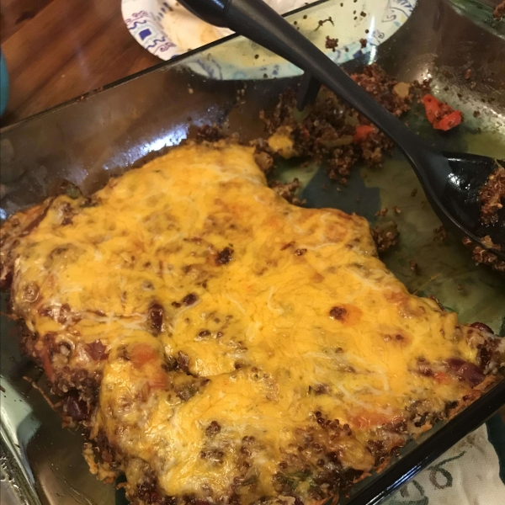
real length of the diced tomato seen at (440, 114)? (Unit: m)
I make the diced tomato seen at (440, 114) about 0.022 m.
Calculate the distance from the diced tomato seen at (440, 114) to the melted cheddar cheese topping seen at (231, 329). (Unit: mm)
Somewhere around 165 mm.
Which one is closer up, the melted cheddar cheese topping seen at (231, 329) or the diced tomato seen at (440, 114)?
That would be the melted cheddar cheese topping.
